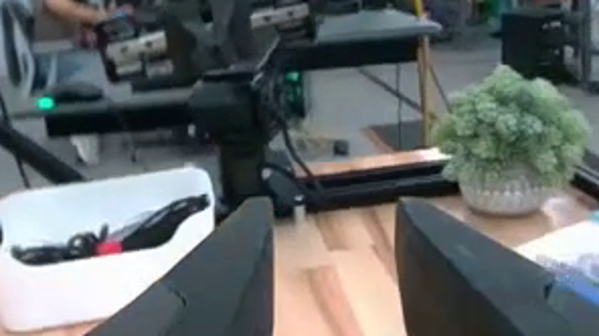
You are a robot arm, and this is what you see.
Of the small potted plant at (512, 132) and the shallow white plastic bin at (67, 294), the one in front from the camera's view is the shallow white plastic bin.
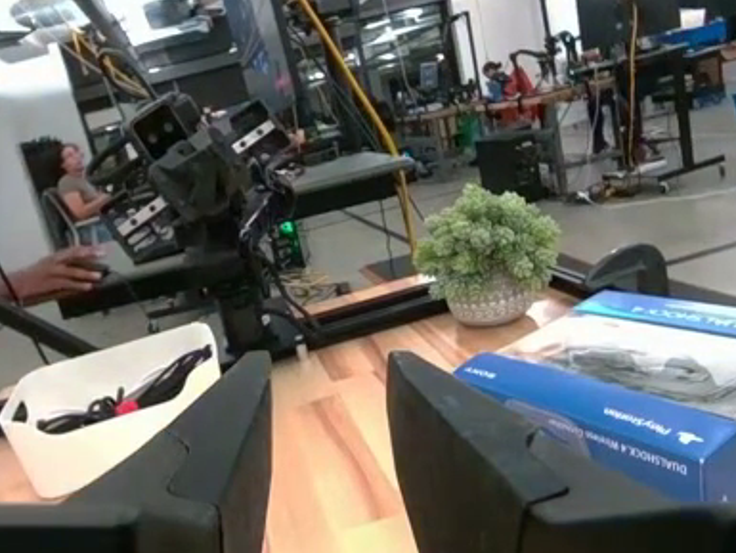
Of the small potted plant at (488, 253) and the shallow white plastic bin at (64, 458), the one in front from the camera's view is the shallow white plastic bin.
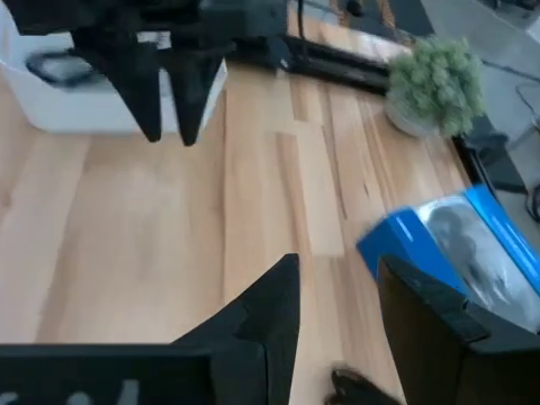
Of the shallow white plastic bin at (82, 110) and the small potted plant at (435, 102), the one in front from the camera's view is the shallow white plastic bin.
